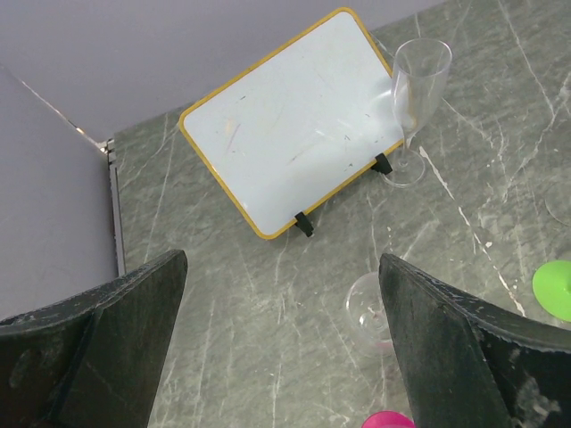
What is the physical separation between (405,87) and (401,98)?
1.9cm

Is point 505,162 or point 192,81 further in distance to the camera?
point 192,81

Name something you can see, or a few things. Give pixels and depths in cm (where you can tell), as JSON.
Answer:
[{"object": "flute", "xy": [414, 97], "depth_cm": 36.4}, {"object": "clear glass", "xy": [370, 312]}]

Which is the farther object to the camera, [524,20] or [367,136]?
[524,20]

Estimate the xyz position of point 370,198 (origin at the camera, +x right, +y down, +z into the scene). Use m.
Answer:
(0.128, -0.027, 0.519)

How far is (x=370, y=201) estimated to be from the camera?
0.517m

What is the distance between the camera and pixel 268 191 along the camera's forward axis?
49.0 cm

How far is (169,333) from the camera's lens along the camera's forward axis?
0.426ft

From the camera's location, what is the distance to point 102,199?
0.638 meters

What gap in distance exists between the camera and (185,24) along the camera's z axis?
546 mm

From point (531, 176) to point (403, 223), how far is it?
0.189m

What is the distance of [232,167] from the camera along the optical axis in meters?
0.481

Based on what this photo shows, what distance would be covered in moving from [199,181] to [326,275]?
0.890 feet

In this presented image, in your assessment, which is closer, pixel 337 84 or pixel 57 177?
pixel 337 84

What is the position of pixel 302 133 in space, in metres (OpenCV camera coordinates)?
(0.026, -0.117, 0.494)

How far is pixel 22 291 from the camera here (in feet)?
1.313

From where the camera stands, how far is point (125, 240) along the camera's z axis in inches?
22.74

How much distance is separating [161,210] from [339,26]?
1.303 feet
